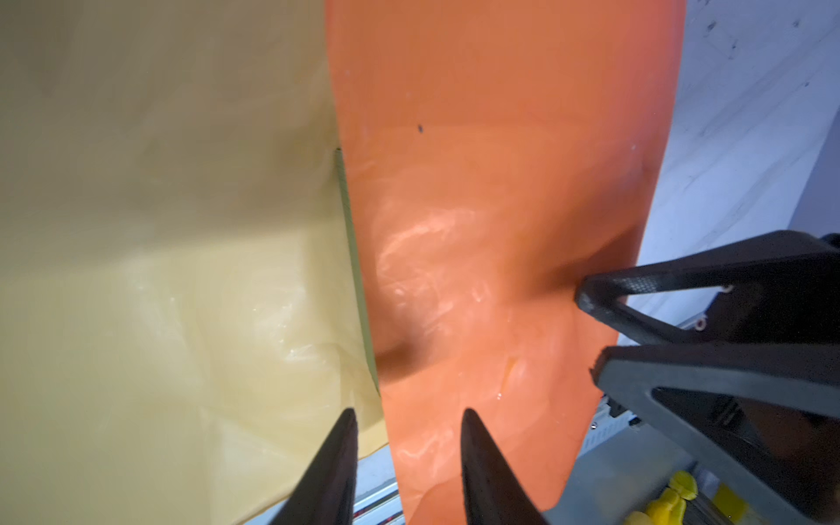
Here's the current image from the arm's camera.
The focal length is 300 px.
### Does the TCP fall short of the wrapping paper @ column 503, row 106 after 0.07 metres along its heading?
No.

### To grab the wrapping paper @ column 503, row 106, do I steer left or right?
Looks like right.

